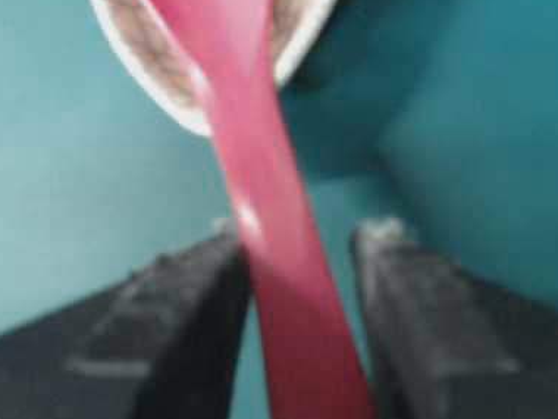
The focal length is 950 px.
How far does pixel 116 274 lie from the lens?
0.21 m

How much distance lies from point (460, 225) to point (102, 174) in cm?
8.4

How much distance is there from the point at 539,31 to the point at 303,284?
8.7 centimetres

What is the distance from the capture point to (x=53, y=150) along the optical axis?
228 millimetres

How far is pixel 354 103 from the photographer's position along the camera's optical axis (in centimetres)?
20.8

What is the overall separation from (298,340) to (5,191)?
10.4 centimetres

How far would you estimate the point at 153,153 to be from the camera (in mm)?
220

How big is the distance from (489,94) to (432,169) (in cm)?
2.1

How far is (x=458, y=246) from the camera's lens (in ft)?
0.63

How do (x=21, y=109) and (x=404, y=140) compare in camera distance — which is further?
(x=21, y=109)

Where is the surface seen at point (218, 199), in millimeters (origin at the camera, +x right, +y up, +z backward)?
(-13, 2, -212)

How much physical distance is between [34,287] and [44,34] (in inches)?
2.58

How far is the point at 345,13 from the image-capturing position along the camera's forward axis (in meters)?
0.22

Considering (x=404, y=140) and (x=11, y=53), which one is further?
(x=11, y=53)

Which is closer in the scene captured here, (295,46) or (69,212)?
(295,46)

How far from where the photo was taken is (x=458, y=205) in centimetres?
19.3

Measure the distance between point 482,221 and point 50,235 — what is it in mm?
98

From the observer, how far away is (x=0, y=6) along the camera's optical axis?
249mm

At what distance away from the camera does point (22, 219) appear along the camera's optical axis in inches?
8.83

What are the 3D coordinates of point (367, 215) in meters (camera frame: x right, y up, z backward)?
(0.019, -0.001, -0.200)

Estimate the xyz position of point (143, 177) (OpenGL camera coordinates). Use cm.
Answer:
(-3.1, 0.7, -21.9)
